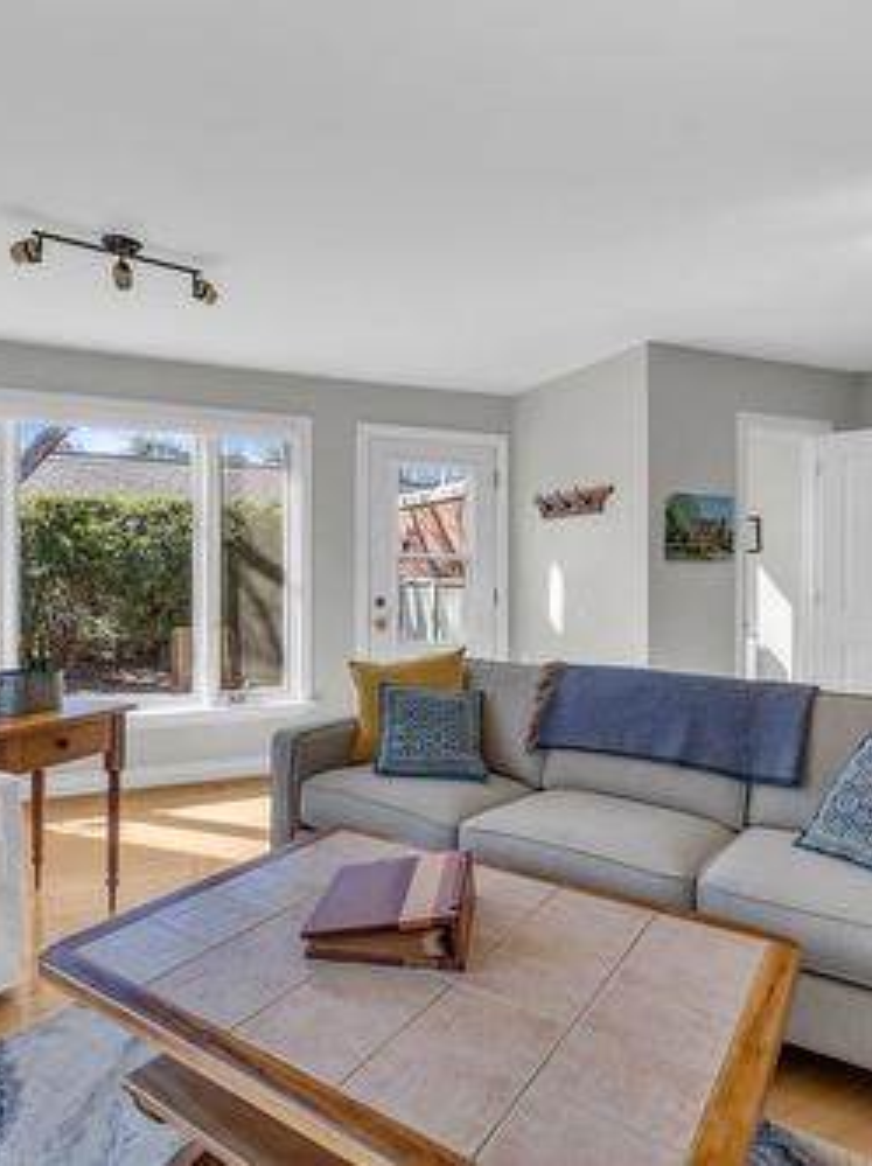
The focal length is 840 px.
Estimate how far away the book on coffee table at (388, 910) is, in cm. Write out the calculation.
Edge pixels: (304, 924), (472, 922)
Physical size ≈ 30.6 cm
Size in the image = √((472 - 304)² + (924 - 922)²) = 168 px
Depth = focal length × physical size / size in the image = 840 × 30.6 / 168 = 153.0 cm
